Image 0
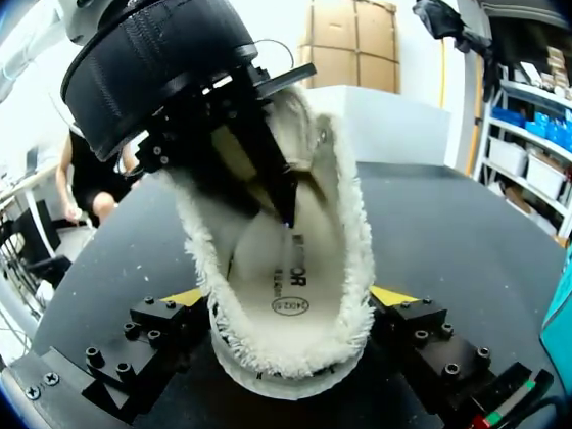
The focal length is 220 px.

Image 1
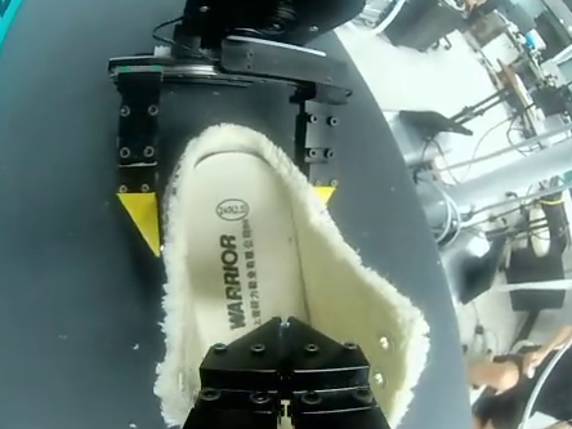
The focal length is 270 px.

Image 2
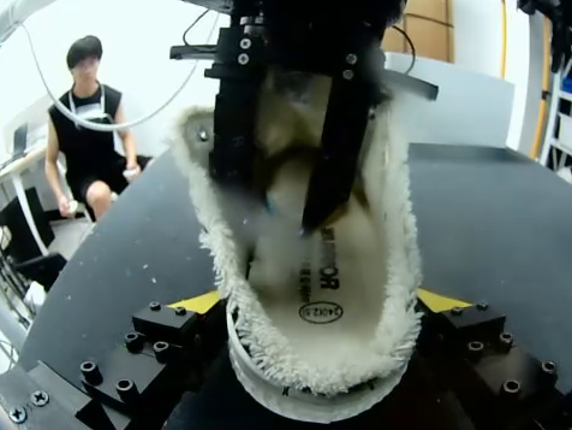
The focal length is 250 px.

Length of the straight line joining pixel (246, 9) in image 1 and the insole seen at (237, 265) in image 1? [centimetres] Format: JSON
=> {"result_cm": 13}
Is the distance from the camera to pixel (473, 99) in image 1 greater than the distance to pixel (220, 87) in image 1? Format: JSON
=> {"result": true}
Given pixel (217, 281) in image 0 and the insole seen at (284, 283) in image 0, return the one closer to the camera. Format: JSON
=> {"result": "pixel (217, 281) in image 0"}
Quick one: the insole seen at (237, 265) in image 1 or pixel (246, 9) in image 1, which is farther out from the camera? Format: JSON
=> {"result": "insole seen at (237, 265) in image 1"}
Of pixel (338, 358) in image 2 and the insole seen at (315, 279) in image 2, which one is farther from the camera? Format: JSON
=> {"result": "insole seen at (315, 279) in image 2"}
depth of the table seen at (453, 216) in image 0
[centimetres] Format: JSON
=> {"result_cm": 21}
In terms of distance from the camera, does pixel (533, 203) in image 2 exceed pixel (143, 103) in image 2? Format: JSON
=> {"result": false}
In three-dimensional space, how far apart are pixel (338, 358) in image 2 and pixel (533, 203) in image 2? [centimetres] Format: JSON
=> {"result_cm": 29}
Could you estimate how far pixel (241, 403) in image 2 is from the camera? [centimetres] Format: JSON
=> {"result_cm": 8}
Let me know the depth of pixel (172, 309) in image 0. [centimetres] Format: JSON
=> {"result_cm": 7}
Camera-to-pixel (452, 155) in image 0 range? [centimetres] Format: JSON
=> {"result_cm": 158}
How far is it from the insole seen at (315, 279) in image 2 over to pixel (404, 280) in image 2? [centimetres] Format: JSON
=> {"result_cm": 5}
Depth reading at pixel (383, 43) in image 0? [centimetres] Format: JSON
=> {"result_cm": 114}
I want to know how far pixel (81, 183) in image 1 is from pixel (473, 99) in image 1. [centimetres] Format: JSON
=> {"result_cm": 306}
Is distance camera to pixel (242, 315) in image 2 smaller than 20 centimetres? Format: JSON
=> {"result": true}
